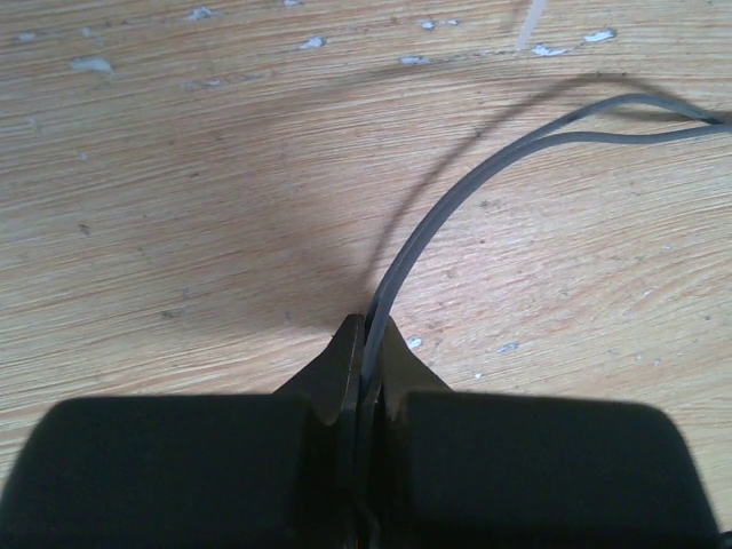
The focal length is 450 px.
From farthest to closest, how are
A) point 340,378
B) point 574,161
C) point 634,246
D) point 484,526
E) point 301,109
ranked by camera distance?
point 634,246
point 574,161
point 301,109
point 340,378
point 484,526

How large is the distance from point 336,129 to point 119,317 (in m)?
0.09

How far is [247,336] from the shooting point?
0.15 metres

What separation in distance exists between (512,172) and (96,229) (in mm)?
122

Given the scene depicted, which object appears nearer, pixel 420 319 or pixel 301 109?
pixel 301 109

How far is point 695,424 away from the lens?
220 millimetres

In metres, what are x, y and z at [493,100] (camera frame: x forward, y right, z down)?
(0.126, 0.036, -0.050)

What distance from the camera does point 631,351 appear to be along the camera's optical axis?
0.611 feet

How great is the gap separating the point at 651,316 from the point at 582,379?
0.122ft

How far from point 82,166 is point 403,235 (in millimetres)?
90

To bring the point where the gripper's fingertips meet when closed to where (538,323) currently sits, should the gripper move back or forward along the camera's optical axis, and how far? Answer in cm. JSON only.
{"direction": "forward", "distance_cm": 1.9}

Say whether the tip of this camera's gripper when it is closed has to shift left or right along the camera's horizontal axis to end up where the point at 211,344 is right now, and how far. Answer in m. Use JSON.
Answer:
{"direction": "left", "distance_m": 0.045}

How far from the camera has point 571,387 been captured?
0.622 ft

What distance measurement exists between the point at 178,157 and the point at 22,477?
101 millimetres

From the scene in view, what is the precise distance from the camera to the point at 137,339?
0.461 feet

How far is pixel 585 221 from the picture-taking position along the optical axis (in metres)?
0.15

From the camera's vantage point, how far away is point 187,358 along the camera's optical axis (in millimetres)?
147

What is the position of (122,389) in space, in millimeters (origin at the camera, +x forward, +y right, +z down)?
(149, -81, 38)

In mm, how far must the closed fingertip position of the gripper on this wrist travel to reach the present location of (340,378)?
60

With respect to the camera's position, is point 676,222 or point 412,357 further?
point 676,222

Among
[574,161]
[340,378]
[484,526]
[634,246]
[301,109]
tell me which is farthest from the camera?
[634,246]

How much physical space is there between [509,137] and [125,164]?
0.11m

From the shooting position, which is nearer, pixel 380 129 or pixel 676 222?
pixel 380 129

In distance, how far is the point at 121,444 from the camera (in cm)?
3.2

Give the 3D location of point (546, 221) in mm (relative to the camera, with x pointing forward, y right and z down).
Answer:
(148, 60, -18)

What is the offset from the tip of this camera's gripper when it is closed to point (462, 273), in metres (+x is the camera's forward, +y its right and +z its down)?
(0.002, 0.039, -0.018)

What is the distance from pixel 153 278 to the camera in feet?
0.43
